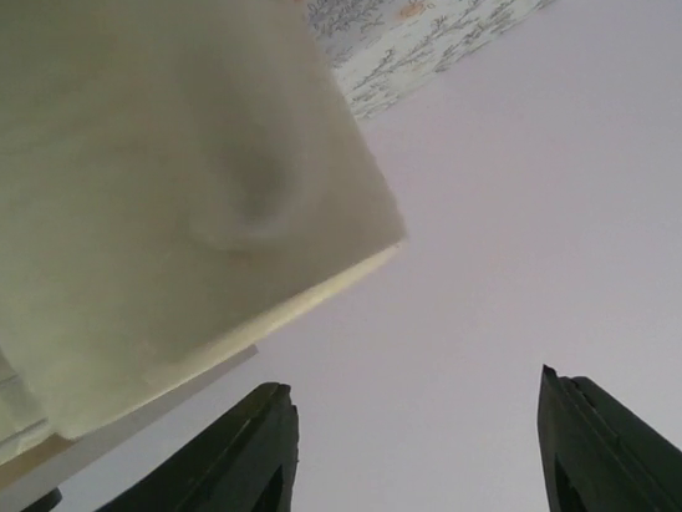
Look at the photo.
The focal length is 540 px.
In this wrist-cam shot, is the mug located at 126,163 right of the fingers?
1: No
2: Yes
1: No
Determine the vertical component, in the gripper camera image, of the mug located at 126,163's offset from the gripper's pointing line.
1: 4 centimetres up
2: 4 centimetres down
1: 4 centimetres up
